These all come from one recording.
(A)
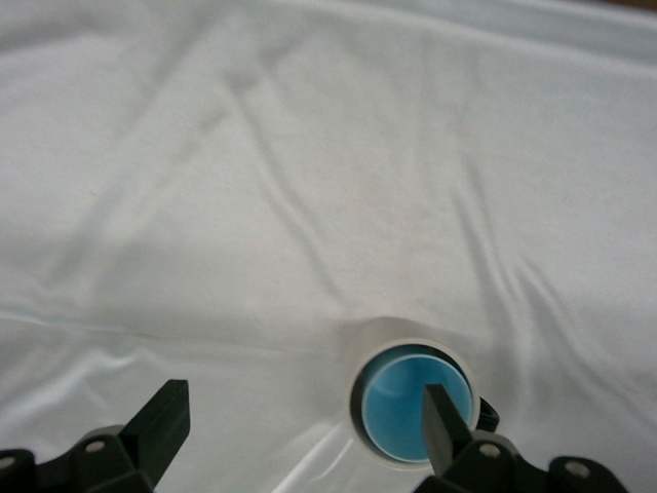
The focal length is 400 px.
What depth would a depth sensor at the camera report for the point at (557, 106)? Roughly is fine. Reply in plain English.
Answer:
14 in or so.
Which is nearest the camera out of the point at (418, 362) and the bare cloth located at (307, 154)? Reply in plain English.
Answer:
Going with the point at (418, 362).
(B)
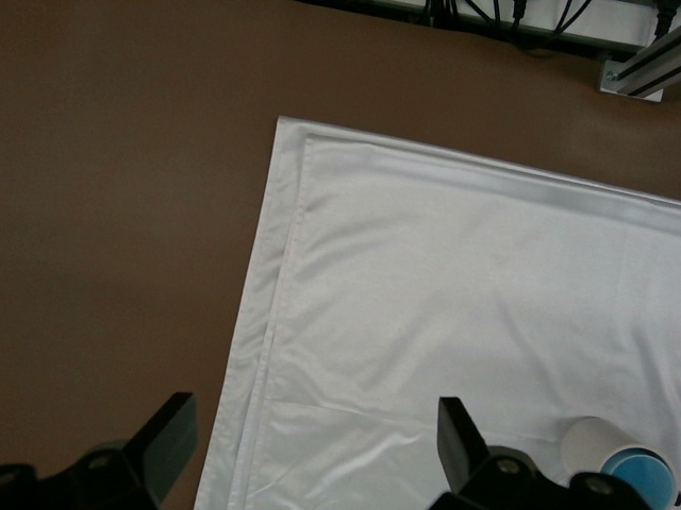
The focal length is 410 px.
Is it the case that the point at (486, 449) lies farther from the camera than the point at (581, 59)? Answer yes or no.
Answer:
no
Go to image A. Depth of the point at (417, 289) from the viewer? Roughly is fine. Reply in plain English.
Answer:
14 in from the camera.
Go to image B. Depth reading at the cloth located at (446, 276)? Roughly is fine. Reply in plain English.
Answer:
Its depth is about 21 in.
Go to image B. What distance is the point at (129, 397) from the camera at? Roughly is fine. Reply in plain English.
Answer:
The point at (129, 397) sits about 22 in away.
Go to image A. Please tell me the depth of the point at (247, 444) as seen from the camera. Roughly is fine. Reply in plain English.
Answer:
Roughly 14 in from the viewpoint.
